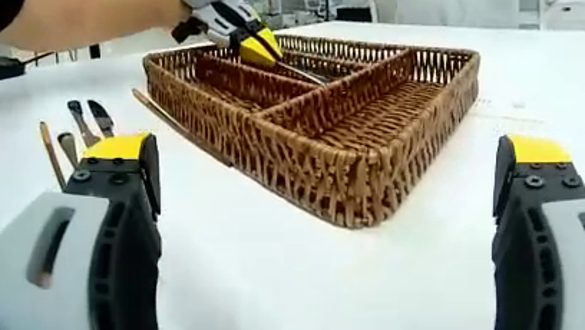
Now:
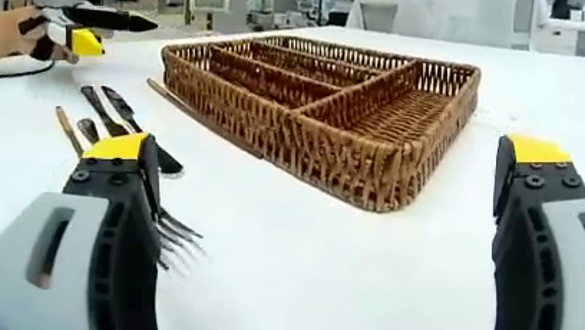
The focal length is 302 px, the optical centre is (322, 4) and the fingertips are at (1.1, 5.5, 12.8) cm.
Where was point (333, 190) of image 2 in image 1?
[299, 201]
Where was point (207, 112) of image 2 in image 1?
[182, 120]
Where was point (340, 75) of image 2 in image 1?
[328, 71]
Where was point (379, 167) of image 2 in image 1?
[342, 177]
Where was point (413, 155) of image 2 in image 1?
[382, 164]
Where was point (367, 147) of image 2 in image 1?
[326, 155]
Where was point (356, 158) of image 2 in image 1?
[317, 167]
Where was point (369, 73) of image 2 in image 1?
[354, 67]
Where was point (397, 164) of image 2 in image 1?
[364, 174]
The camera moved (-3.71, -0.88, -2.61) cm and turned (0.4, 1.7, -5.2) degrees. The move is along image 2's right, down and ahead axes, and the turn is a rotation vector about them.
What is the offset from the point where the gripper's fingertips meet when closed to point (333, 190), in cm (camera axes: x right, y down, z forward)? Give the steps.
Same point in image 1: (299, 201)
Lens distortion: too large to triangulate
Depth ~ 18.3 cm
Right of the camera ~ 0.7 cm
Down from the camera ~ 13.1 cm
Offset = (right, down, depth) - fingertips = (0.7, 13.1, 18.3) - (1.1, 5.5, 12.8) = (-0.4, 7.6, 5.5) cm
Between the fingers? no
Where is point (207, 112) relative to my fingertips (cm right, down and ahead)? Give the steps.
Same point in image 1: (182, 120)
Lens distortion: too large to triangulate
Depth ~ 28.4 cm
Right of the camera ~ -12.0 cm
Down from the camera ~ 11.3 cm
Offset = (right, down, depth) - fingertips = (-12.0, 11.3, 28.4) - (1.1, 5.5, 12.8) = (-13.1, 5.8, 15.6) cm
Between the fingers? no
